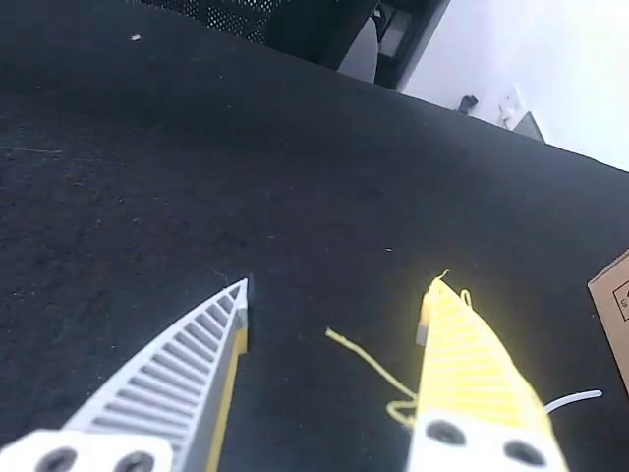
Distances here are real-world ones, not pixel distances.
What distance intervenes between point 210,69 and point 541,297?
0.275 metres

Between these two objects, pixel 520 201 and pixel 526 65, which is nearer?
pixel 520 201

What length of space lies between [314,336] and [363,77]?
496 millimetres

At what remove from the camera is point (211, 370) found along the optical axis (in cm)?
9.4

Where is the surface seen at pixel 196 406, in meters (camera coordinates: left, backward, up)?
(0.020, -0.085, -0.034)

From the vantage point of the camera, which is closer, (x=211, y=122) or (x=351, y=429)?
(x=351, y=429)

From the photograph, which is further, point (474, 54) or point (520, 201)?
point (474, 54)

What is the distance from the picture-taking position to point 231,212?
24.9 centimetres

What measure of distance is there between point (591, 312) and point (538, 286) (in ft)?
0.122

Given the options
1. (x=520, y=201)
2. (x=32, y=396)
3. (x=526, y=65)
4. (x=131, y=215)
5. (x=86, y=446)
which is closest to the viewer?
(x=86, y=446)

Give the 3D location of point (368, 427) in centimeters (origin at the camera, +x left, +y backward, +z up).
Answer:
(-2.8, -19.3, -8.5)

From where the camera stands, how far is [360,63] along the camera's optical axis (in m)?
0.610

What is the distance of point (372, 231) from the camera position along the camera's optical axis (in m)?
0.274

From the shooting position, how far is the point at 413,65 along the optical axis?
1735 millimetres

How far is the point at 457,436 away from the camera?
0.077 m

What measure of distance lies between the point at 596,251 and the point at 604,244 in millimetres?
17

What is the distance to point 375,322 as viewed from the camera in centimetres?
23.0

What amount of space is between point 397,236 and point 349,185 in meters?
0.047

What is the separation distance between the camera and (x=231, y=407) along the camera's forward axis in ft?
0.596

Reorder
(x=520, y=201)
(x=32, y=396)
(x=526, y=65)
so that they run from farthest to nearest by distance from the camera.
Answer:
(x=526, y=65) → (x=520, y=201) → (x=32, y=396)

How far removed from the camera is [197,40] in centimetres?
35.1

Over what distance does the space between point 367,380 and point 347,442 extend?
30 mm

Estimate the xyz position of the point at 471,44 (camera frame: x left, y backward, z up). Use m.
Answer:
(-0.618, -1.642, 0.674)
